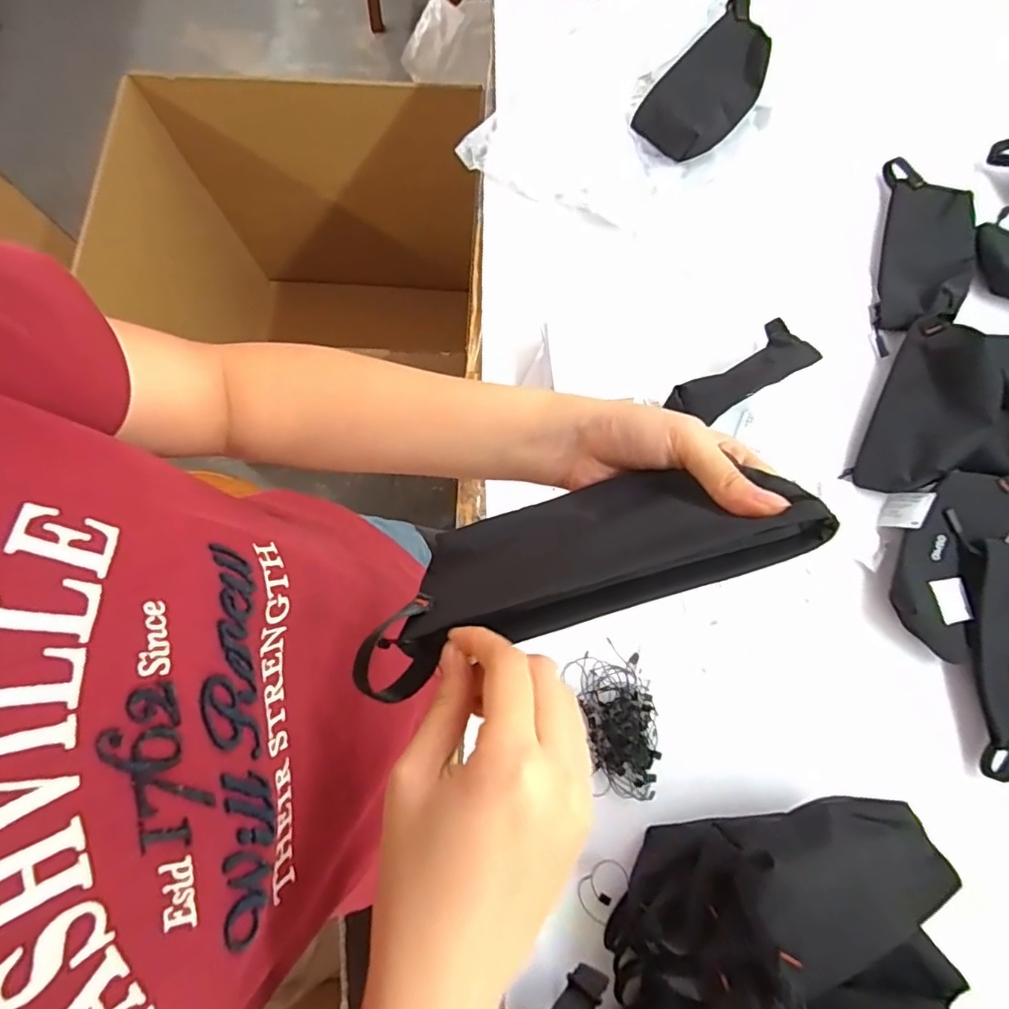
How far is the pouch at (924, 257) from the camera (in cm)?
63.9
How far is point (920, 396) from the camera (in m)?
0.550
